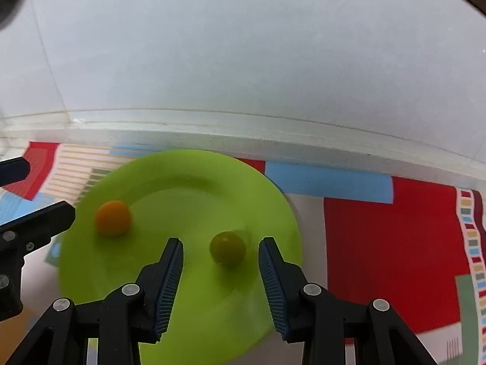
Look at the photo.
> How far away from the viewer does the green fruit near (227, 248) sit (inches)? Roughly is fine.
7
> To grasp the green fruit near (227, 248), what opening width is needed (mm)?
29
